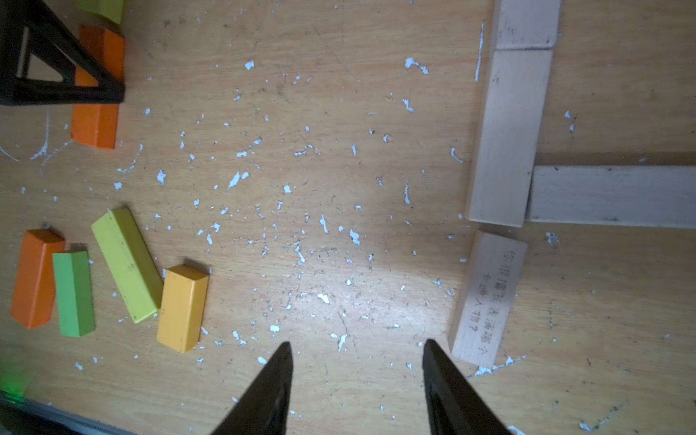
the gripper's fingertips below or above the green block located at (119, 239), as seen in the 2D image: Below.
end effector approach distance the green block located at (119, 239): 11 cm.
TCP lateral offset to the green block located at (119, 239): 20 cm left.
